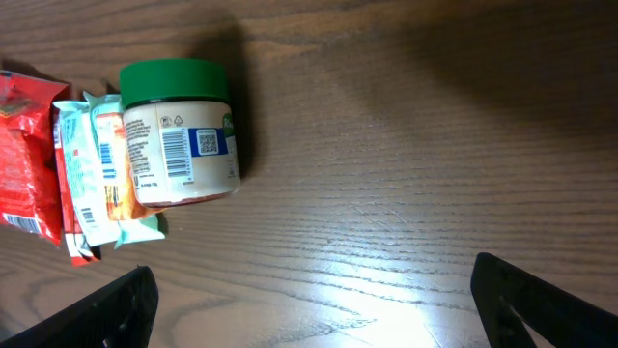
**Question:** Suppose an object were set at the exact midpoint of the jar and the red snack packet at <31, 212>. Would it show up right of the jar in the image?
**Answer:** no

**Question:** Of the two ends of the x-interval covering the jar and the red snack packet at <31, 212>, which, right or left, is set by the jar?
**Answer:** right

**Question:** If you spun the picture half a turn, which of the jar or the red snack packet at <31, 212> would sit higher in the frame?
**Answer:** the red snack packet

